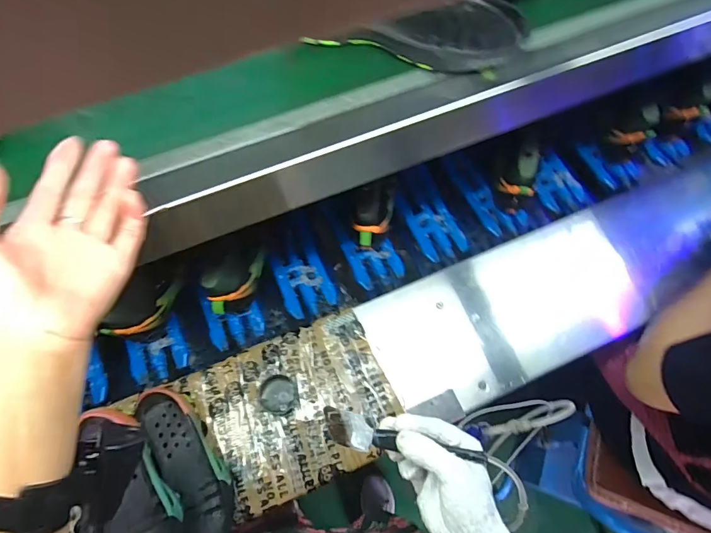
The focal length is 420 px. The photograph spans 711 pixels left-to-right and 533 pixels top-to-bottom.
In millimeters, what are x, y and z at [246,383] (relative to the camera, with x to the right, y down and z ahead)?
(-176, 190, 677)

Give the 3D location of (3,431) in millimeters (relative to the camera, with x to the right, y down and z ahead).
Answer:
(-214, 101, 257)

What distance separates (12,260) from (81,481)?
0.162 m

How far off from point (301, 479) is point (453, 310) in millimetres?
367

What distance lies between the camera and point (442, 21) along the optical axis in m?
0.443

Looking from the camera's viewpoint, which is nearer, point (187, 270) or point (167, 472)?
point (167, 472)

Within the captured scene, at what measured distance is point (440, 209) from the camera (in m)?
0.846

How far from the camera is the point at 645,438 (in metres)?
0.722

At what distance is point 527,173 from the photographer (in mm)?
737

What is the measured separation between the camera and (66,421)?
28.1 cm

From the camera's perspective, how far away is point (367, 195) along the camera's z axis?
707mm

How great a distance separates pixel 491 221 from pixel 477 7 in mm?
460

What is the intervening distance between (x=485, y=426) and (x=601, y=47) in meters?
0.465

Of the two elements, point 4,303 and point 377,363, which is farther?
point 377,363

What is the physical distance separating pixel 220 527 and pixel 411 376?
35.8 cm

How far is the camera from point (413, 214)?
2.771ft

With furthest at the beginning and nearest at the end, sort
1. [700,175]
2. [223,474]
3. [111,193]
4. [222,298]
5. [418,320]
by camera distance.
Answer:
1. [700,175]
2. [418,320]
3. [222,298]
4. [223,474]
5. [111,193]

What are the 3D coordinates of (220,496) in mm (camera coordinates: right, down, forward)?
(-194, 331, 598)

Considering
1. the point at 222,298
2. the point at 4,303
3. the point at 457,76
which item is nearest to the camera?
the point at 4,303

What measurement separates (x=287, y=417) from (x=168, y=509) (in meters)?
0.194

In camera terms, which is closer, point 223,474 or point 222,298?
point 223,474

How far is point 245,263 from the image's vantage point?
0.702m

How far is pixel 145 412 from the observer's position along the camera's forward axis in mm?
639
